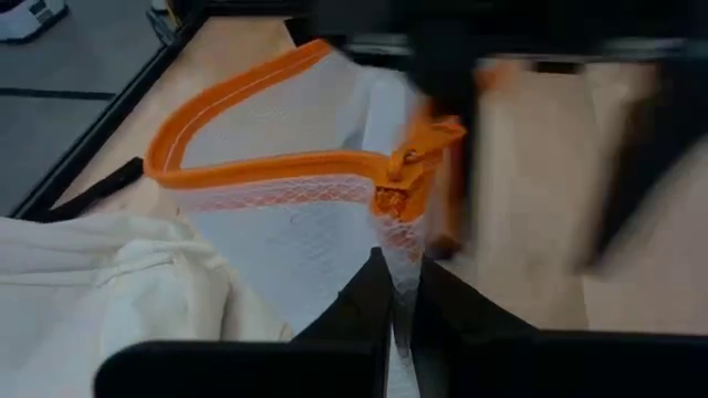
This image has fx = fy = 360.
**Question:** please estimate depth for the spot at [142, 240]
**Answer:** 315 millimetres

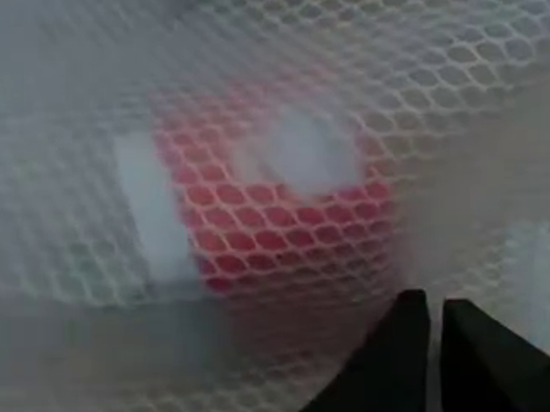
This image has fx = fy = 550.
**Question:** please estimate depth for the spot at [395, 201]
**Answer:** 110 millimetres

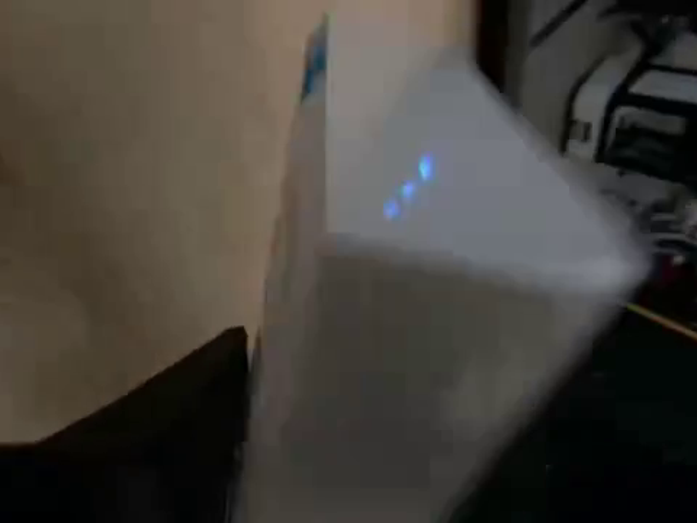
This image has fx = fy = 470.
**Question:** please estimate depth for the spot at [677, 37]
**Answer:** 3194 millimetres

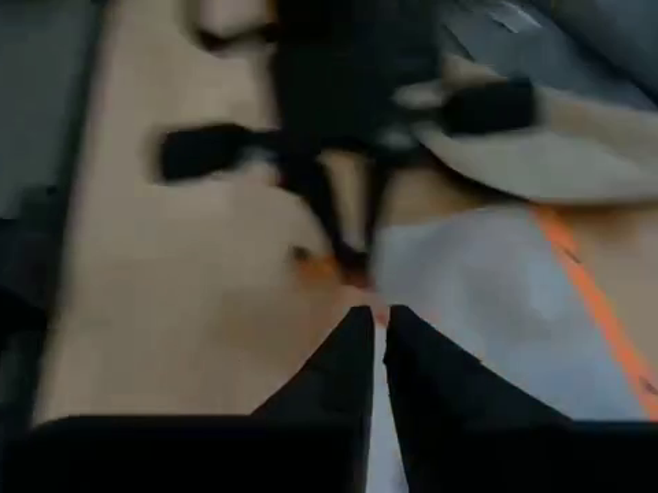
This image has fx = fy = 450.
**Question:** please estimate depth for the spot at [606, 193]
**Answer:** 360 millimetres

